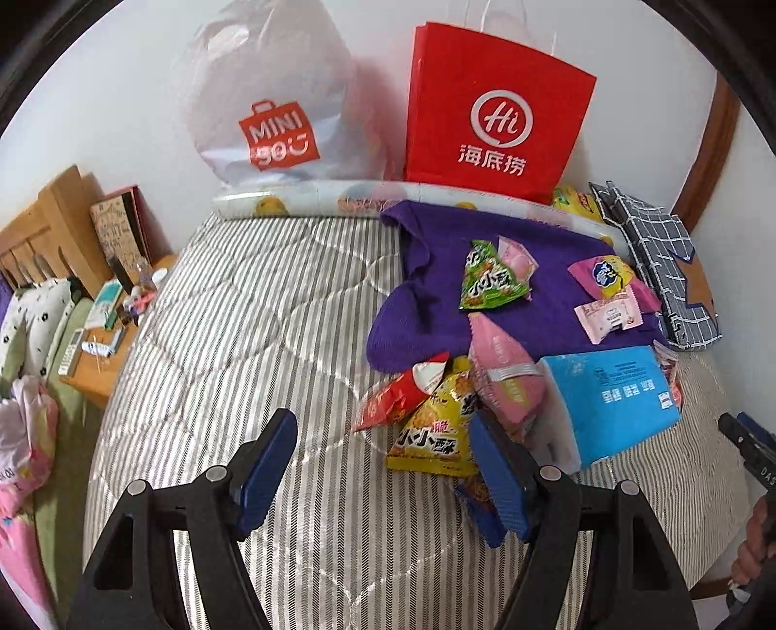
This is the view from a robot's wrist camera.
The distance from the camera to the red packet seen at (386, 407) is 17.5 centimetres.
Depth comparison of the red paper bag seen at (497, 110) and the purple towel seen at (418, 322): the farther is the red paper bag.
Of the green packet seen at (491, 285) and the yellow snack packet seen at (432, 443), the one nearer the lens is the yellow snack packet.
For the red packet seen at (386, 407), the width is 2.3 centimetres.
